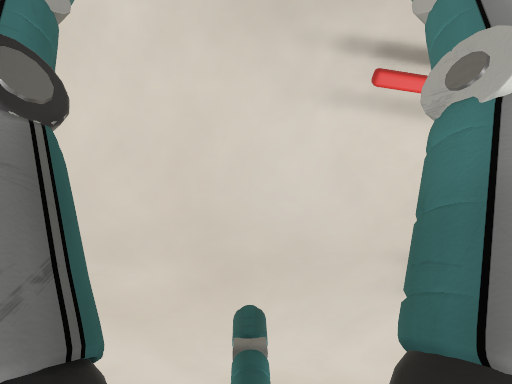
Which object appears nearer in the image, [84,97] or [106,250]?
[84,97]

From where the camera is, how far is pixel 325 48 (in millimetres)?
323

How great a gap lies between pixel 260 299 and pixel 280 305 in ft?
0.12

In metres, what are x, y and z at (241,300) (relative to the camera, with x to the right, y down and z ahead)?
(-0.022, 0.166, 0.546)

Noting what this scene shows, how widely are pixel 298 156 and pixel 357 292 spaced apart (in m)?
0.27

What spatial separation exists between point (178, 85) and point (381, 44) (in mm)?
191

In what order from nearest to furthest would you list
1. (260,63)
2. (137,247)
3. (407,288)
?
1. (407,288)
2. (260,63)
3. (137,247)

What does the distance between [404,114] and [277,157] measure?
0.451 ft

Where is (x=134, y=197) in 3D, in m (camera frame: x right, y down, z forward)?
(-0.144, 0.007, 0.421)

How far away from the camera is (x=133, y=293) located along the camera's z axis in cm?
53.0

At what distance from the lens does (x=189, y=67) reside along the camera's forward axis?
330 millimetres

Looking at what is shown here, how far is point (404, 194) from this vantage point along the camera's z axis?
42.8 cm

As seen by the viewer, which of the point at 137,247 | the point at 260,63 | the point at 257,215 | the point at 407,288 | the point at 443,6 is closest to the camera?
the point at 407,288

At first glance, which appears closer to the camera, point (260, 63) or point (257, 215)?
point (260, 63)

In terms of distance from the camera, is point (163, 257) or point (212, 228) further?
point (163, 257)

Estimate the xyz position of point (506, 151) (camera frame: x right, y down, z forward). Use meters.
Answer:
(0.034, -0.005, 0.048)

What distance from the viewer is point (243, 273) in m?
0.51

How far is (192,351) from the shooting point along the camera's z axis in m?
0.63

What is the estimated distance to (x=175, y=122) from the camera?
363mm

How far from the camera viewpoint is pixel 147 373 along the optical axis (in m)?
0.68

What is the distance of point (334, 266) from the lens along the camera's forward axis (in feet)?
1.65

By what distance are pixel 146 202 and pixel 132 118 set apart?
0.11 m

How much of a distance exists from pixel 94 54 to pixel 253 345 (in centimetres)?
28.7
